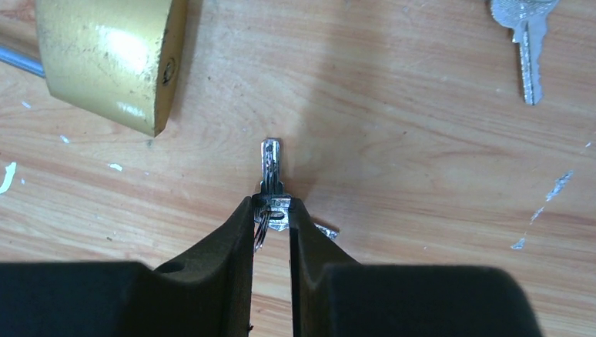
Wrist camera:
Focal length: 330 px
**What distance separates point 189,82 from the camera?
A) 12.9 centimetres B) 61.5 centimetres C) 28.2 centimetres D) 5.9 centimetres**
A

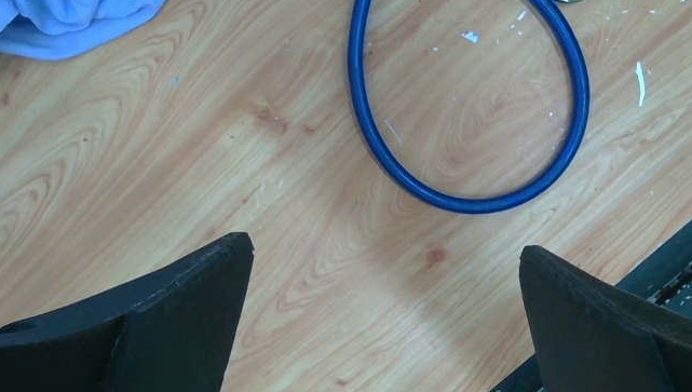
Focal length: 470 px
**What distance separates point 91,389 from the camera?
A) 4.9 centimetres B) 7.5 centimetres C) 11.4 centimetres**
B

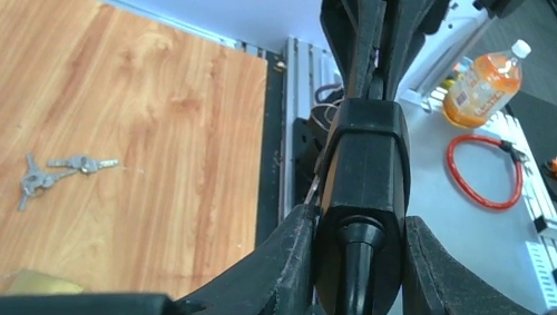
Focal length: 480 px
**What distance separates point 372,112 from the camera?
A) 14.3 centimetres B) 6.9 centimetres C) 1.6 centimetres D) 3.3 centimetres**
A

